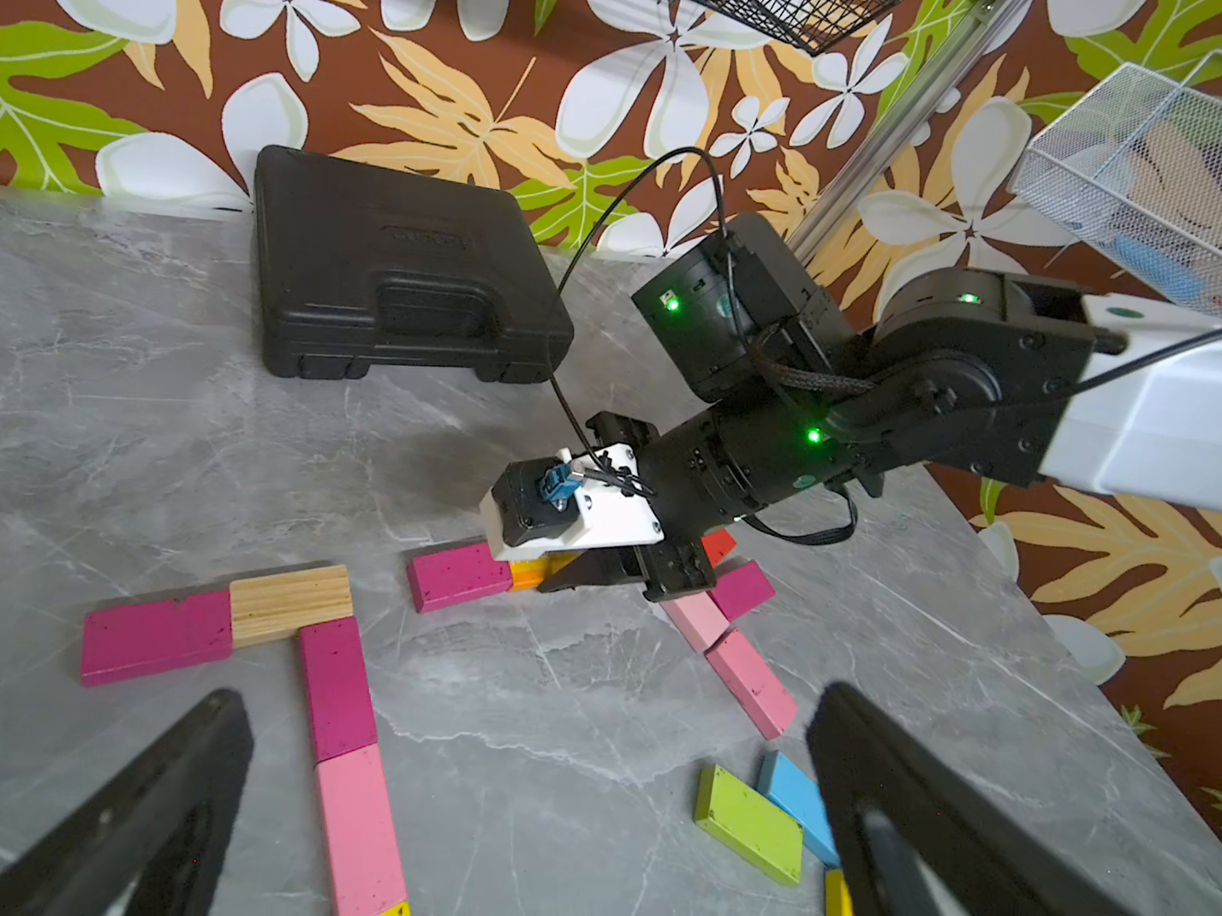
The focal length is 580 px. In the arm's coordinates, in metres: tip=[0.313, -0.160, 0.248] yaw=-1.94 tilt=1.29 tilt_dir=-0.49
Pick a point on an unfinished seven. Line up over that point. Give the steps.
Unfinished seven: pixel (335, 688)
Going straight down, the gripper lands at: (312, 906)
Offset right in the picture ~ -0.012 m (measured in the arm's xy plane; from this camera angle, the point appears right of the landing spot)
Offset up in the picture ~ 0.077 m
Picture right, in the arm's axes = (cos(yaw), sin(yaw)) = (cos(-1.94), sin(-1.94)) = (-0.361, -0.933)
Picture up, in the arm's axes = (-sin(yaw), cos(yaw)) = (0.933, -0.361)
Move = offset right * picture right + offset up * picture up = -0.012 * (-0.361, -0.933) + 0.077 * (0.933, -0.361) = (0.076, -0.017) m
Goal = tip + move = (0.313, -0.160) + (0.076, -0.017) = (0.389, -0.177) m
Distance to move = sqrt(0.076**2 + (-0.017)**2) = 0.078 m
Lined up to begin with (within 0.02 m)? 0.078 >= 0.02, so no
